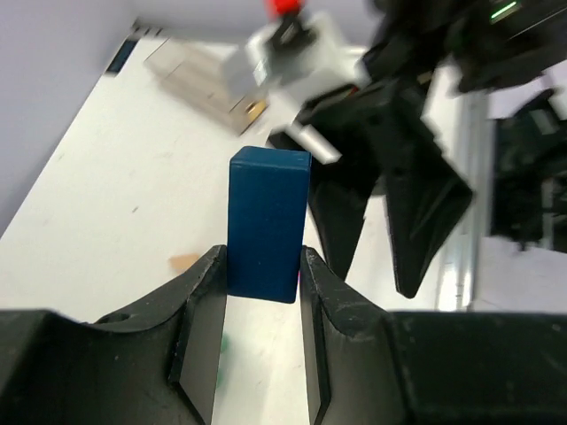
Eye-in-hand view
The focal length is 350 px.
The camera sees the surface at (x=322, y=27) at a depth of 0.19 m.
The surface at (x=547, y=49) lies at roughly 0.22 m from the camera.
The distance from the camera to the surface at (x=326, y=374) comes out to 0.07 m.
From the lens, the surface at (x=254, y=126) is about 0.61 m away.
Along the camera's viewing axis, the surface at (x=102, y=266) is 0.54 m out.
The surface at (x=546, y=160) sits 0.41 m from the camera.
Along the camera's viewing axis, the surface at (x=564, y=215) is 0.48 m out.
